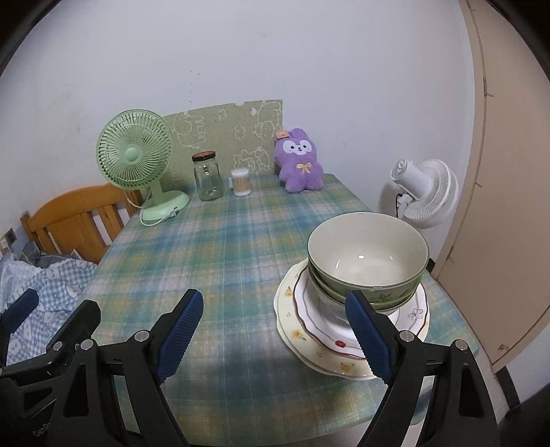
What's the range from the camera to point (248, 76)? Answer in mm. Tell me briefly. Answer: It's about 544 mm away.
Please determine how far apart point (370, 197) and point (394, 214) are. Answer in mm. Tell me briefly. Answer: It's about 202 mm.
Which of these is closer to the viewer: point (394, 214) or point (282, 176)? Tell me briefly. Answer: Point (282, 176).
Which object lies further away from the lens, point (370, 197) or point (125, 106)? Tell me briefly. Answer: That would be point (370, 197).
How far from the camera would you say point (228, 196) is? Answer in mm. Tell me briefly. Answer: Approximately 643 mm.
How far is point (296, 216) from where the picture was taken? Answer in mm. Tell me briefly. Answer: Maybe 516 mm.
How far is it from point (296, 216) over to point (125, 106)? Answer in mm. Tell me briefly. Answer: Somewhere around 713 mm.
